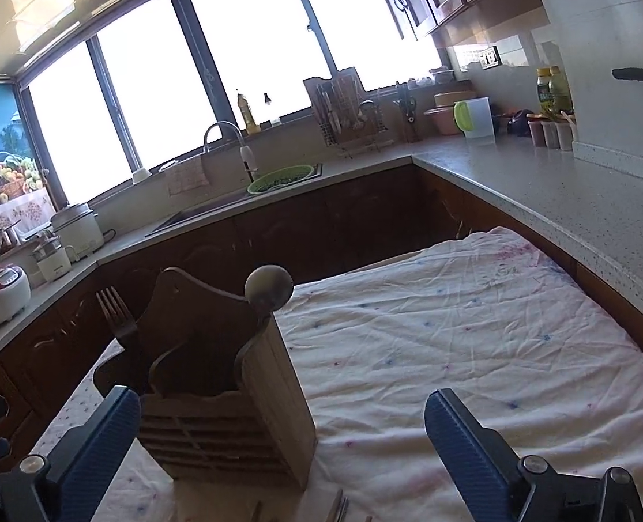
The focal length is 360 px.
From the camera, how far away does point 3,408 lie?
15.5cm

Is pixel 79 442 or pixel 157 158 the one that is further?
pixel 157 158

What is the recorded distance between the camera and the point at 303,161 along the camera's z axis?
1.744m

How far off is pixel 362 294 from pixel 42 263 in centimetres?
158.1

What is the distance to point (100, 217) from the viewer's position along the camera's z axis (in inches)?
74.50

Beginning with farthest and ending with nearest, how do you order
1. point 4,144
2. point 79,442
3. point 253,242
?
point 4,144, point 253,242, point 79,442

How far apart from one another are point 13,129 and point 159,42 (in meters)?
1.152

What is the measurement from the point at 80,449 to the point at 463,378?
0.316 metres

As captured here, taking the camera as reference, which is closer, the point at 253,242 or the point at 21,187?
the point at 253,242

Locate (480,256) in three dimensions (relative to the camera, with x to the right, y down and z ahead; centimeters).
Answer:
(23.9, -1.0, 49.8)

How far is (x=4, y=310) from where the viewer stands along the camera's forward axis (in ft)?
2.966

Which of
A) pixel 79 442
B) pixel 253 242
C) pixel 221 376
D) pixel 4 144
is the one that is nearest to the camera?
pixel 79 442

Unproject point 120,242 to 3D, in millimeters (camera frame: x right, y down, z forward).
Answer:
(-1006, -107, 1586)

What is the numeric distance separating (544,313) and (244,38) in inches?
78.92

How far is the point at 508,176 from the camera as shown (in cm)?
66.8

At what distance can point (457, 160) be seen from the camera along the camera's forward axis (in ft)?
3.053

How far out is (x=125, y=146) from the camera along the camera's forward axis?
1.890 metres

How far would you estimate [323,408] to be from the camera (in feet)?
1.071

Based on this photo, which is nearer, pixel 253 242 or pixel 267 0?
pixel 253 242

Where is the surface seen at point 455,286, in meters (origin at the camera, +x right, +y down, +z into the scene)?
(0.181, 0.032, 0.454)

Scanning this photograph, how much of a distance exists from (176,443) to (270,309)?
13.7 cm

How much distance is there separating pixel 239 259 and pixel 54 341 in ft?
2.655

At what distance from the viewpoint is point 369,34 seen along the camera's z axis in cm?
168.1
